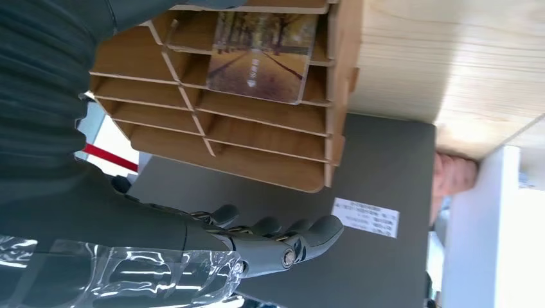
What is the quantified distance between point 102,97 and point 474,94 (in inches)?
14.32

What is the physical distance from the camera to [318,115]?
0.617 ft

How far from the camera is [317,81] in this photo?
0.165 metres

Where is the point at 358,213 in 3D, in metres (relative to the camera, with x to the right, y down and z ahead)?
(0.096, 0.062, 0.305)

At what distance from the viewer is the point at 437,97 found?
1.014 feet

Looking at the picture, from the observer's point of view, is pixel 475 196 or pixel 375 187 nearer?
pixel 375 187

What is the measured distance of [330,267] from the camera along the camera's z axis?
0.927 ft

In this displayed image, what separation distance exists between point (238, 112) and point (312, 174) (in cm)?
7.8

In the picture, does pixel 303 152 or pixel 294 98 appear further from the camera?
pixel 303 152

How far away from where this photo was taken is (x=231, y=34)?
161 mm

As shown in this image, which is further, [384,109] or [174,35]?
[384,109]

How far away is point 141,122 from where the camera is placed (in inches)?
9.54

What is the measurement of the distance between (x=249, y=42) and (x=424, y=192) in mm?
258

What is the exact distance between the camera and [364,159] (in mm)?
334

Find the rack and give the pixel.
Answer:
(256, 128)

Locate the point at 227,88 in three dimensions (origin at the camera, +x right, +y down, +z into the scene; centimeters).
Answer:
(-2.6, -4.1, 16.3)

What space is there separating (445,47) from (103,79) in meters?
0.298

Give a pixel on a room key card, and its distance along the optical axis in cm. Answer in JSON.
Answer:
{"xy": [261, 58], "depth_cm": 15.5}

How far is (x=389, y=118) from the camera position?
356 mm
